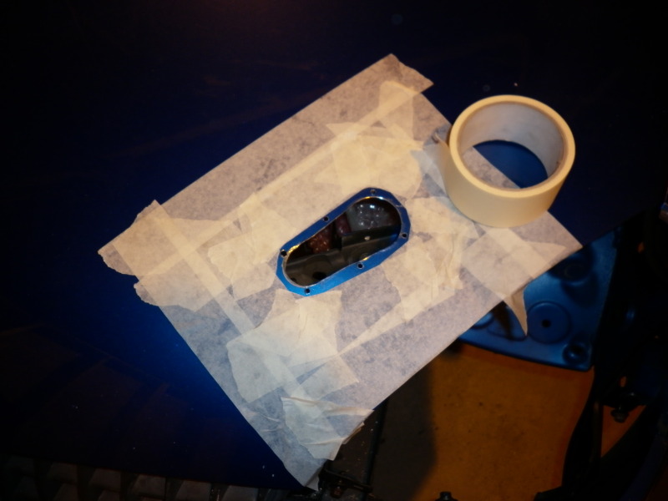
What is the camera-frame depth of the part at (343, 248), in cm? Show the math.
Edges: (285, 287), (403, 205)
Physical span parallel to the image plane ≈ 11.6 cm
Span in pixels = sqrt((403 - 285)^2 + (287 - 205)^2) = 144 px
Focal length ≈ 540 px
Distance = focal length * physical span / span in pixels = 540 * 11.6 / 144 = 43.5 cm
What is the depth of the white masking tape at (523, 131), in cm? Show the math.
Edges: (439, 160), (575, 160)
Physical span parallel to the image plane ≈ 10.6 cm
Span in pixels = 575 - 439 = 136 px
Distance = focal length * physical span / span in pixels = 540 * 10.6 / 136 = 42.1 cm
